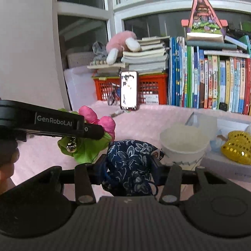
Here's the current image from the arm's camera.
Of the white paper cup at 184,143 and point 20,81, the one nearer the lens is the white paper cup at 184,143.
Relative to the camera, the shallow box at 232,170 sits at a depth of one hundred ninety millimetres.
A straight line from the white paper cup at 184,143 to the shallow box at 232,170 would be one hundred nine millimetres long.
